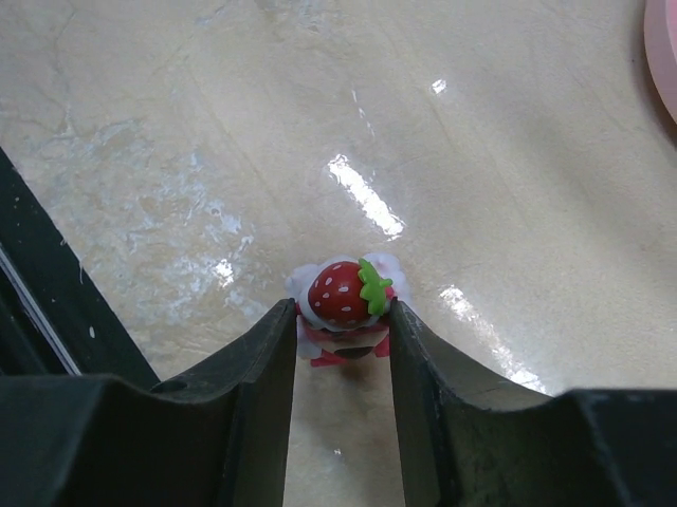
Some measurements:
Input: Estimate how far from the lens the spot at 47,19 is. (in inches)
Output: roughly 9.3 in
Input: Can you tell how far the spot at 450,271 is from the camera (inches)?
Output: roughly 7.6 in
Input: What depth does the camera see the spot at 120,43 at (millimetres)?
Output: roughly 229 mm
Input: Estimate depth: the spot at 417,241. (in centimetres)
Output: roughly 19.7 cm
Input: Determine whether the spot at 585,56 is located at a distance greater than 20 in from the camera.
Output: no
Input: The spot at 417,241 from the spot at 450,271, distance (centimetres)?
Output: roughly 2.1 cm
